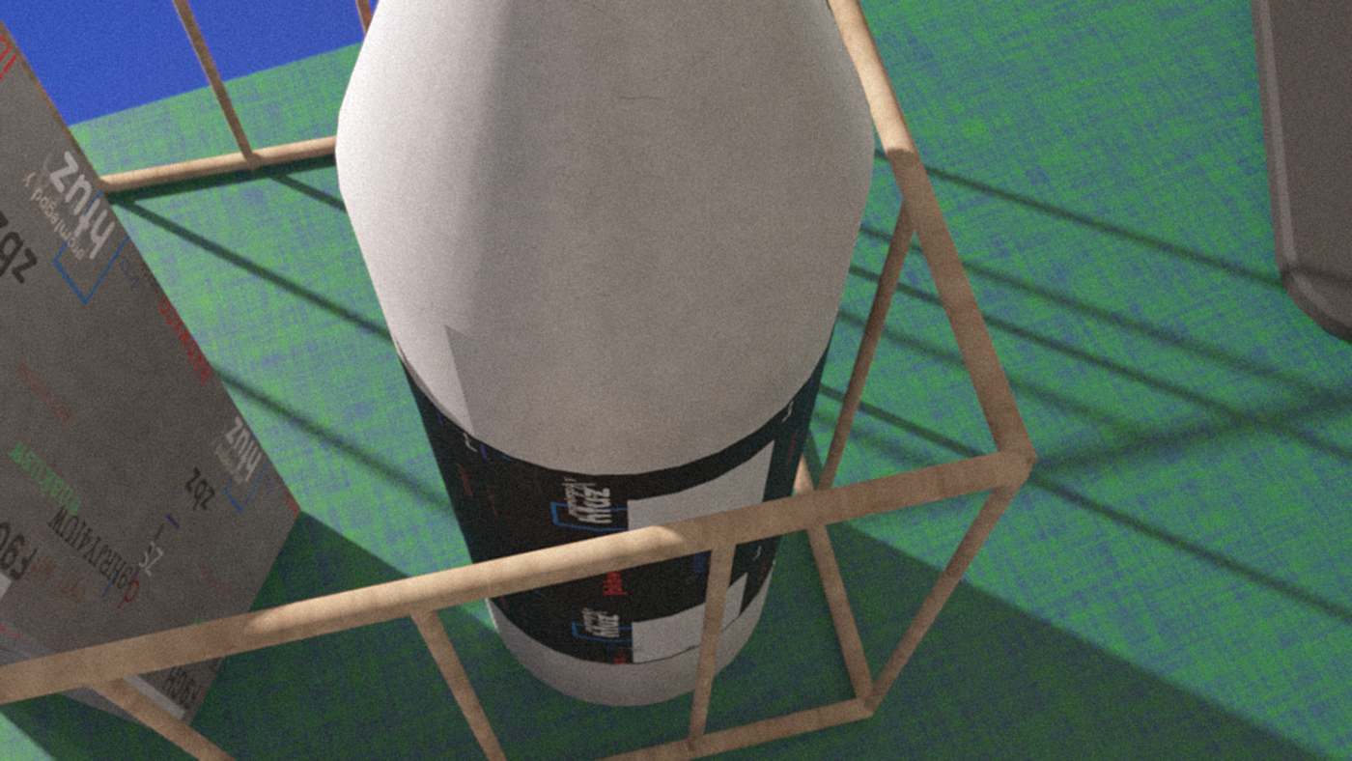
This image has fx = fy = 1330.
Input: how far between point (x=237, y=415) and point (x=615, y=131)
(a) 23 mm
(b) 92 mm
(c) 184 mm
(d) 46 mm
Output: (c)
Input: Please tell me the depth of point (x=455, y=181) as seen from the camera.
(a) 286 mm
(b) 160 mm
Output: (b)
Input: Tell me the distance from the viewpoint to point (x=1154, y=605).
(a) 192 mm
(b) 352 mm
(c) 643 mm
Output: (b)
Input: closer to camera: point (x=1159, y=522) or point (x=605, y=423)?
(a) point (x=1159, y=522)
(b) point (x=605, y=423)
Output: (b)
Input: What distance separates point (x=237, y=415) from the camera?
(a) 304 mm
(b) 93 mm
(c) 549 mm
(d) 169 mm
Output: (a)
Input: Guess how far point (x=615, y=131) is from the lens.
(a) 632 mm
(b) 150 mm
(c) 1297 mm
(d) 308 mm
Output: (b)
